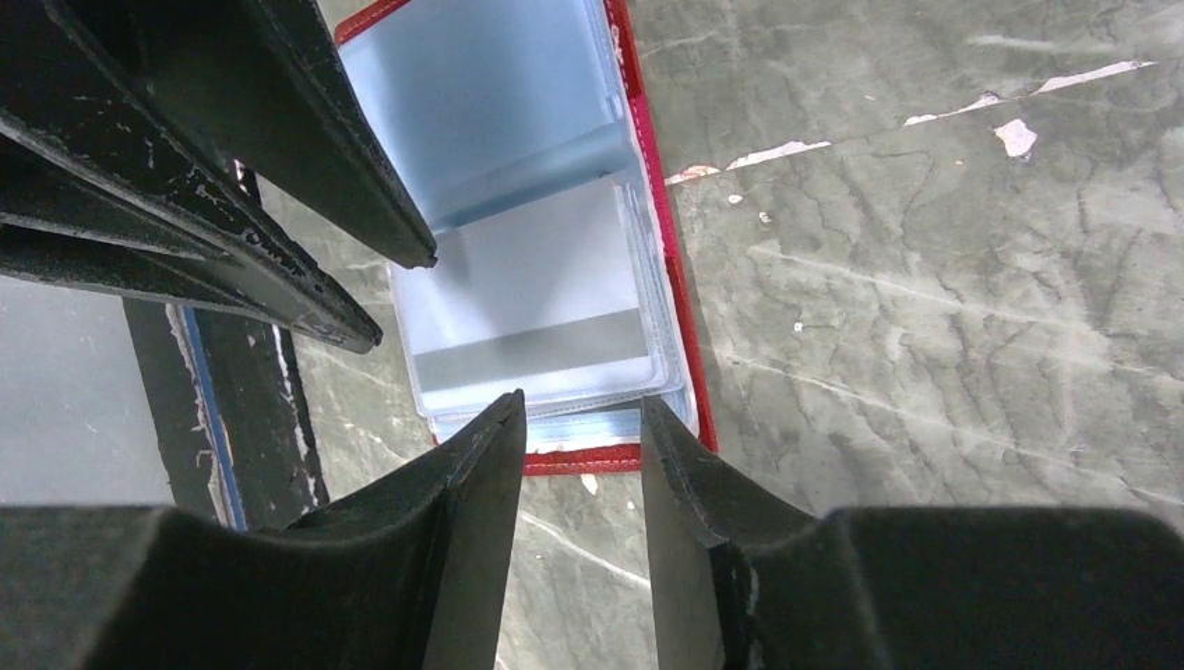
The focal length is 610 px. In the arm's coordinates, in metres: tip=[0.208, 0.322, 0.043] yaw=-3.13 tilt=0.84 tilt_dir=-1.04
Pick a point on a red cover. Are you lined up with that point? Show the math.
Red cover: pixel (610, 459)
Where the gripper would land, going straight down: (619, 388)
Gap right in the picture ≈ -0.008 m
Gap up in the picture ≈ -0.025 m
Picture right, in the arm's axes = (cos(yaw), sin(yaw)) = (cos(-3.13), sin(-3.13)) = (-1.000, -0.012)
Picture up, in the arm's axes = (-sin(yaw), cos(yaw)) = (0.012, -1.000)
Move = gap right × picture right + gap up × picture up = -0.008 × (-1.000, -0.012) + (-0.025) × (0.012, -1.000) = (0.008, 0.025) m
Target = tip + move = (0.208, 0.322) + (0.008, 0.025) = (0.216, 0.347) m
Distance to move = √(0.008² + 0.025²) = 0.026 m
Lined up (within 0.02 m)? 0.026 ≥ 0.02, so no
